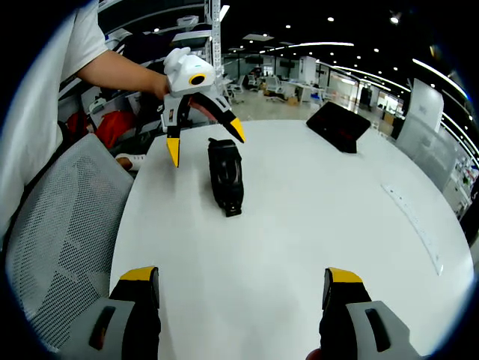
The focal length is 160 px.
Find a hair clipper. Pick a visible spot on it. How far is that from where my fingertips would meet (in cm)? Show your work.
Where the fingertips would meet: at (246, 263), depth ~ 12.5 cm
Hair clipper: at (226, 175), depth ~ 21.2 cm
Ahead = object depth - fingertip depth = 21.2 - 12.5 = 8.7 cm
Right of the fingertips ~ -2.4 cm
Down from the fingertips ~ -8.3 cm
Distance = sqrt(ahead**2 + right**2 + down**2) = sqrt(8.7**2 + (-2.4)**2 + (-8.3)**2) = 12.3 cm
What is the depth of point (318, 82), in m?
4.10
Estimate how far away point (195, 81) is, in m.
0.20
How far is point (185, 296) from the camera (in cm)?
14.3
